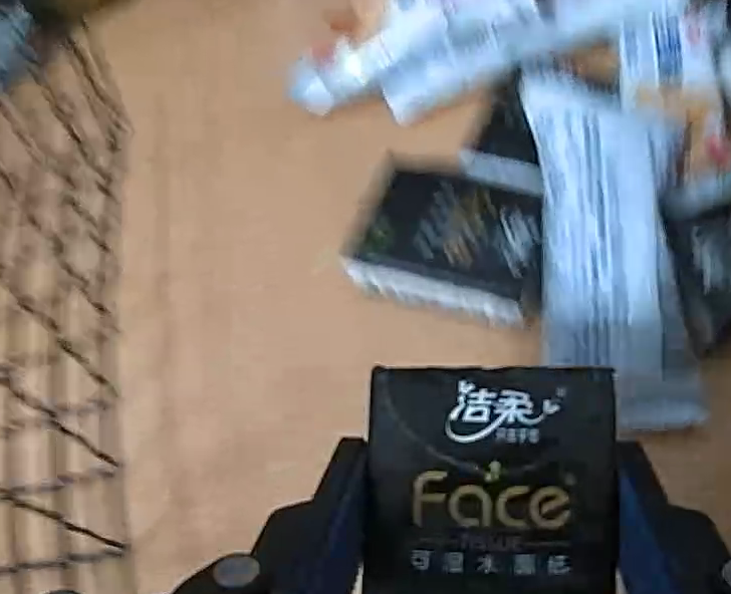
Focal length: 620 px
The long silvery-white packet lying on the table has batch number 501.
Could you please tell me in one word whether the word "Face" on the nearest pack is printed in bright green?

Gold

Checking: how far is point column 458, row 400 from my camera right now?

About 10.8 cm.

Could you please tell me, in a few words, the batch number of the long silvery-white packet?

Batch number 501

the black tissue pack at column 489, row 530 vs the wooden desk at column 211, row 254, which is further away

The wooden desk.

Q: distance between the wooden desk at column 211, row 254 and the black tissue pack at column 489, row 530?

About 18.3 cm.

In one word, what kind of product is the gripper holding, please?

Tissues

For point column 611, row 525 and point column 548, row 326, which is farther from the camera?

Point column 548, row 326.

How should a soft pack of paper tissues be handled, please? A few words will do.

Grip gently, without crushing it

